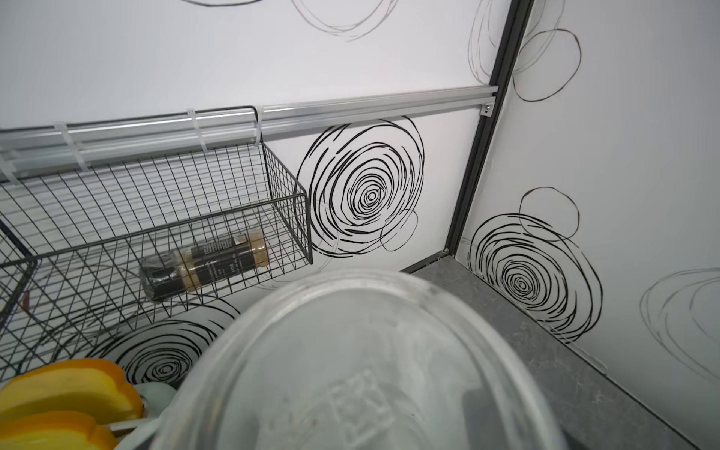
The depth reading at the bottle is nine inches.
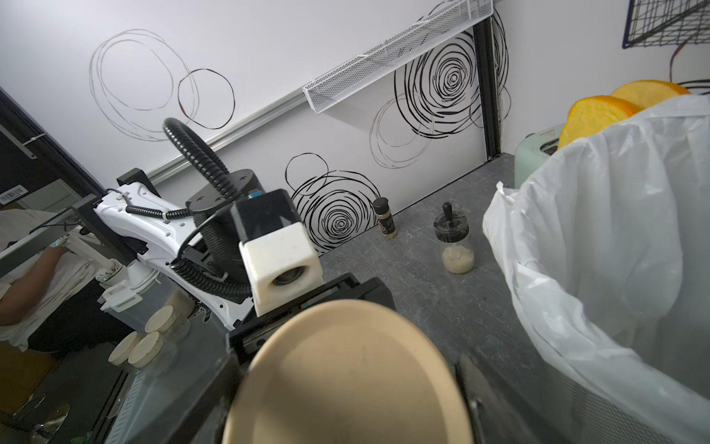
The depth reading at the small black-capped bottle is twenty-five inches.
